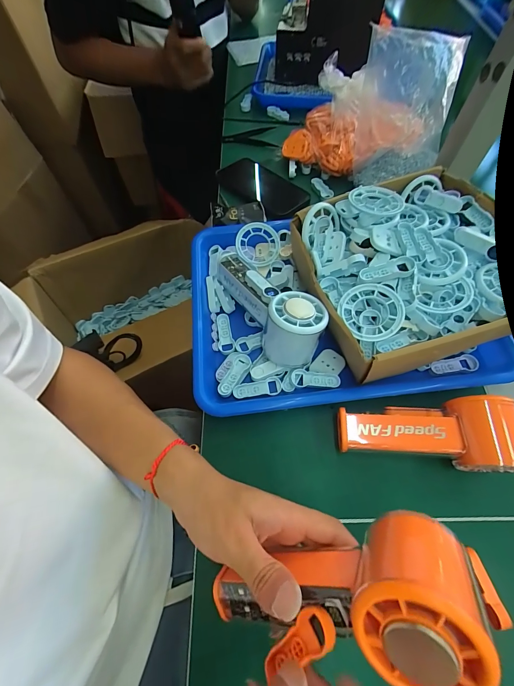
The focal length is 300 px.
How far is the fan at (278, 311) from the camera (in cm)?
32.1
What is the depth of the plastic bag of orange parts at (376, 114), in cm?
40.8
